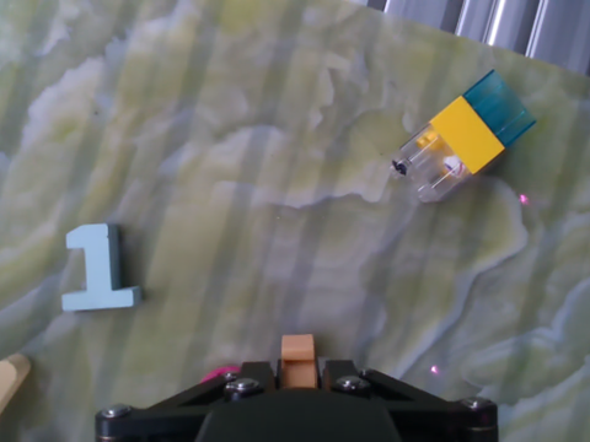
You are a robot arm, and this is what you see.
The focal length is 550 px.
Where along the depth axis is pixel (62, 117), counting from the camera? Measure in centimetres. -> 28.2 cm
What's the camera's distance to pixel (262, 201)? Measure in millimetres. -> 284 mm
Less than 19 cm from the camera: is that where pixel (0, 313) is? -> no
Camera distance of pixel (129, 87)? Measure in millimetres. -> 282 mm
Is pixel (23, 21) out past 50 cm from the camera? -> no
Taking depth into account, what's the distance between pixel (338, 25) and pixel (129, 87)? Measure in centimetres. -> 11.1 cm
